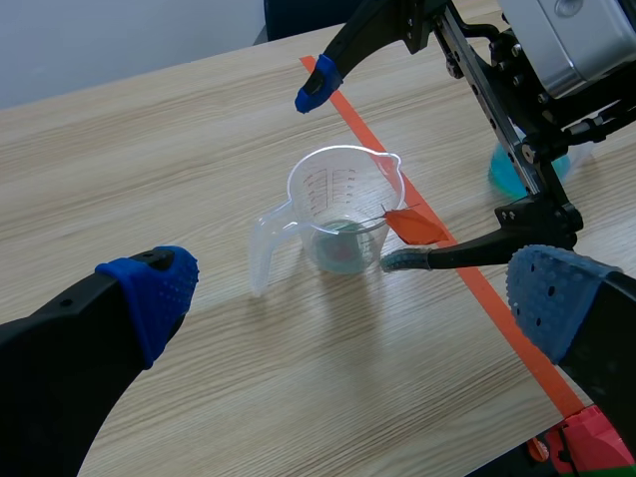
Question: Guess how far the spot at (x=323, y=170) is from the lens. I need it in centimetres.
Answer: 35.3 centimetres

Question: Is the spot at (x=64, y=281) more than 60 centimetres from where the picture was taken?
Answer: no

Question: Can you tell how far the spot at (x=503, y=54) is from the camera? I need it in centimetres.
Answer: 18.9 centimetres

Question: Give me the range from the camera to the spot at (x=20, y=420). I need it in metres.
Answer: 0.063 metres

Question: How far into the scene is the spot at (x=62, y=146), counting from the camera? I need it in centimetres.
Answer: 47.8 centimetres

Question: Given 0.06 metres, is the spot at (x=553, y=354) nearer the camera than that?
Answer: no

